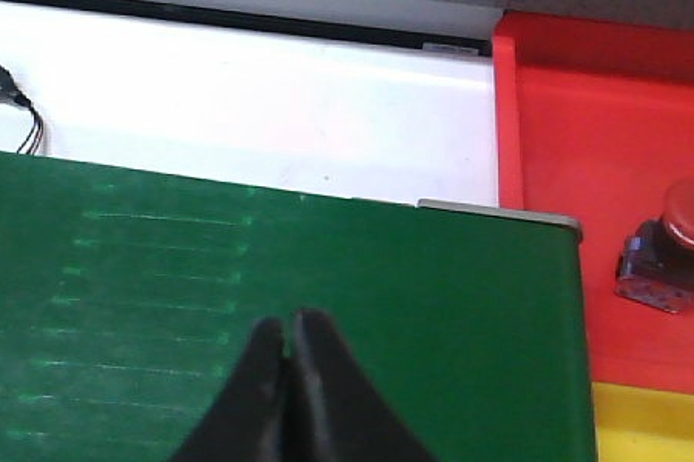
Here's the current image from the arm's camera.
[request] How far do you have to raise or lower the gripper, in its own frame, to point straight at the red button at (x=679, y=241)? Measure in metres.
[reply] down: 0.087
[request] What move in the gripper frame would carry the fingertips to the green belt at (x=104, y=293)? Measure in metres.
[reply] left: 0.082 / down: 0.099 / forward: 0.198
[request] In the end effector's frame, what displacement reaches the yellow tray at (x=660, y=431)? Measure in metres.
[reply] right: 0.178 / down: 0.176 / forward: 0.196
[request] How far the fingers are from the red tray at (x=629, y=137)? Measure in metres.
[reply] 0.418
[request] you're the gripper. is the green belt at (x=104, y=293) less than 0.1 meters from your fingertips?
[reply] no
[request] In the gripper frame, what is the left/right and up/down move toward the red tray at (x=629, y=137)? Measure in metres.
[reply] right: 0.214 / down: 0.078
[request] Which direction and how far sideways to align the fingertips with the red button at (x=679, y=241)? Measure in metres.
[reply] right: 0.184
